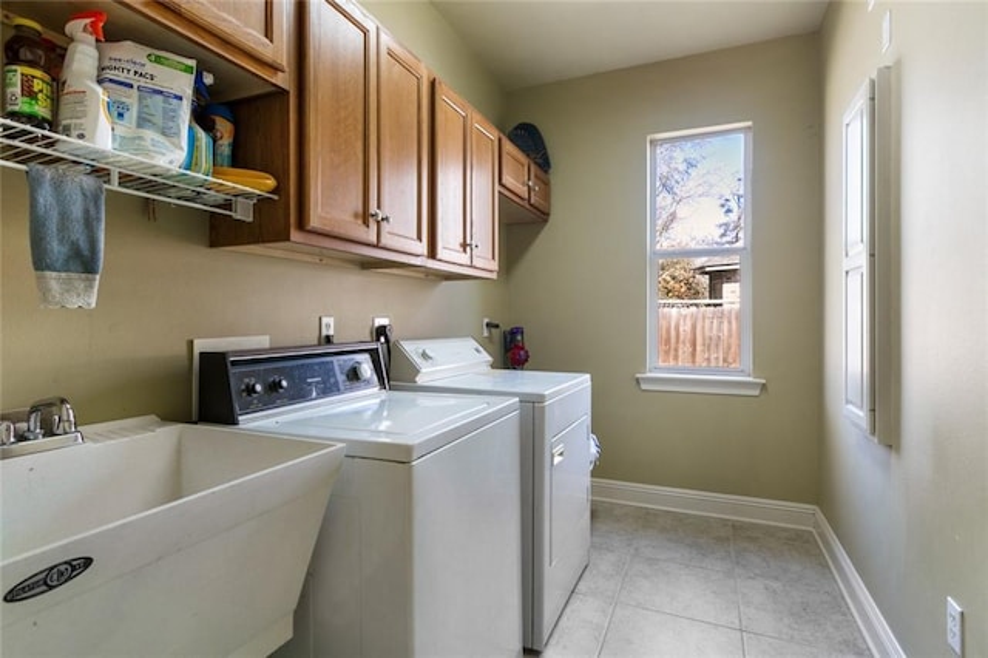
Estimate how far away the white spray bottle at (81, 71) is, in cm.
92.1
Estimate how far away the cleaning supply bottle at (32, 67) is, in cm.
90.3
